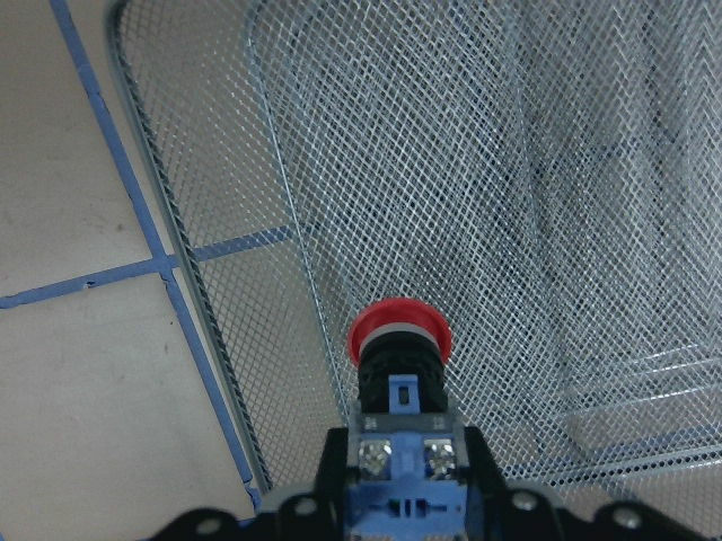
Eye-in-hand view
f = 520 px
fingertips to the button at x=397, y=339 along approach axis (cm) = 2.8
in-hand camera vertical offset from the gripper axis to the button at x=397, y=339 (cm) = 3.2 up
